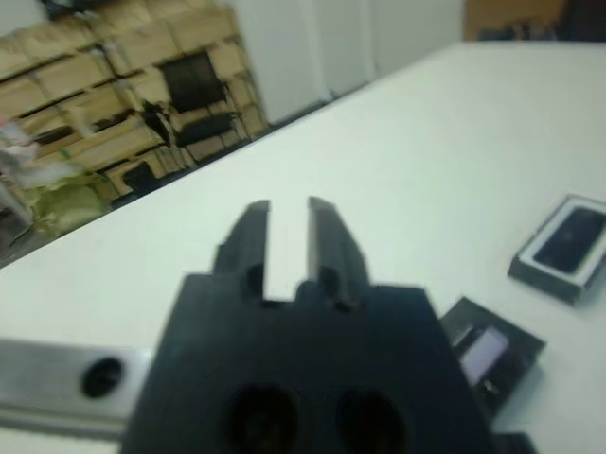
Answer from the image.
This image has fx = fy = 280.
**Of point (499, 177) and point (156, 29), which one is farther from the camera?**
Point (156, 29) sits farther back.

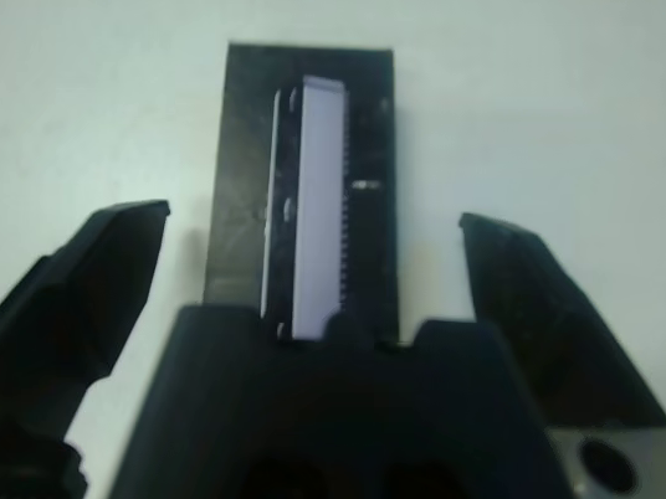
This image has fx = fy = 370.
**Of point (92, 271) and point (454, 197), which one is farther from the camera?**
Point (454, 197) sits farther back.

